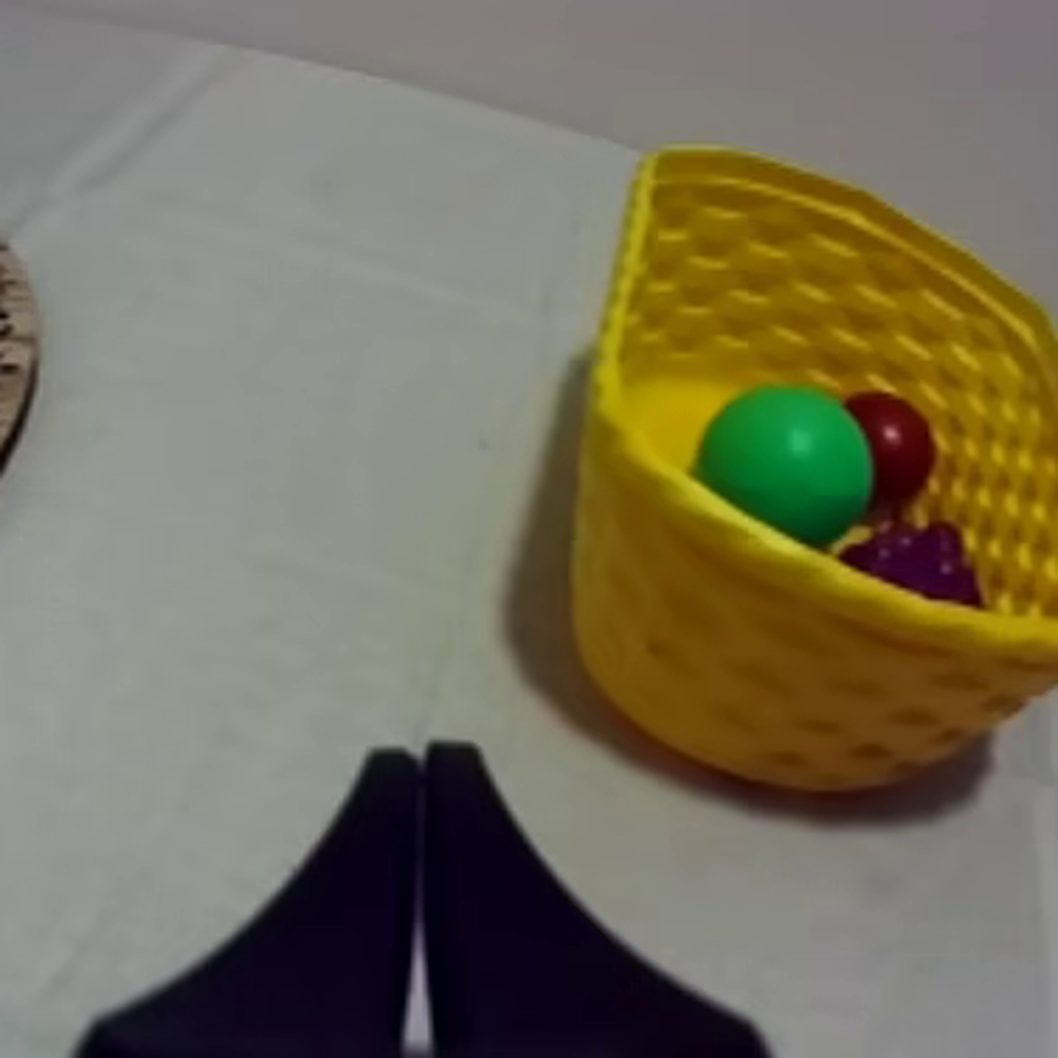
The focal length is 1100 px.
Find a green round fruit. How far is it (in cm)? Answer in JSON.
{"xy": [783, 460], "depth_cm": 36.3}
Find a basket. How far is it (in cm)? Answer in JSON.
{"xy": [817, 676], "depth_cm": 27.0}
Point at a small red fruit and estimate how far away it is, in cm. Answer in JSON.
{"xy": [896, 429], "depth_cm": 39.8}
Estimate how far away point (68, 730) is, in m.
0.28
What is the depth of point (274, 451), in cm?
37.5
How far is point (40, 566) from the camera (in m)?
0.32
